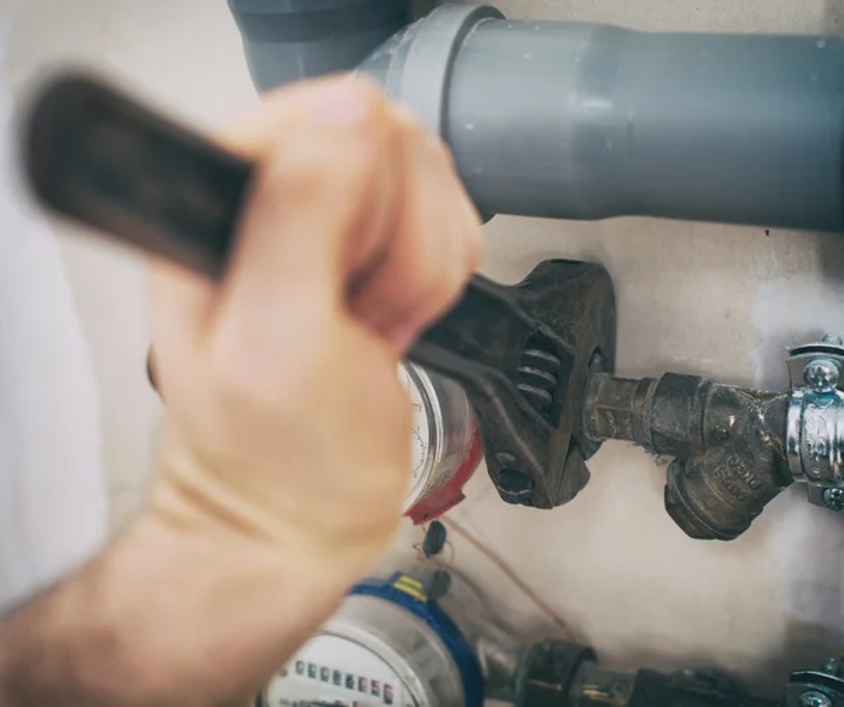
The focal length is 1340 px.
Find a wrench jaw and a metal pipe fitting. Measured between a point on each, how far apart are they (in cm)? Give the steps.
Wrench jaw: pixel (552, 384), depth ≈ 44.3 cm
Metal pipe fitting: pixel (699, 444), depth ≈ 45.1 cm
Difference across the image ≈ 5.4 cm
Depth difference = 45.1 - 44.3 = 0.8 cm
Straight-line distance = sqrt(difference across the image^2 + depth difference^2) = sqrt(5.4^2 + 0.8^2) = 5.5 cm
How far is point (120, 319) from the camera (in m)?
0.63
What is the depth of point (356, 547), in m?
0.29
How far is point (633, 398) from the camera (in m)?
0.46
